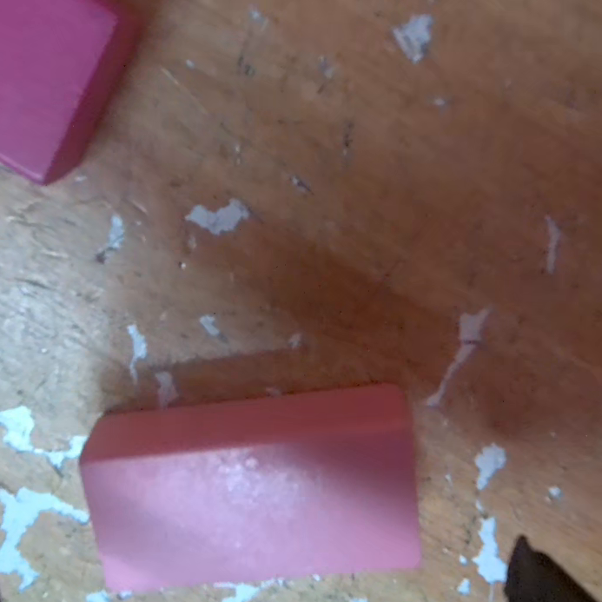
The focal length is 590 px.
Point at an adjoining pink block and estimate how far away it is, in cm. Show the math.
Position in the image: (258, 490)
Edges: (88, 503), (415, 474)
Span in pixels = √((415 - 88)² + (503 - 474)²) = 328 px
Actual span ≈ 6.1 cm
Depth = focal length × actual span / span in pixels = 590 × 6.1 / 328 = 11.0 cm
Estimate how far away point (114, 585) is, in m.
0.12
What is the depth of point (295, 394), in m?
0.12
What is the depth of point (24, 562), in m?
0.14
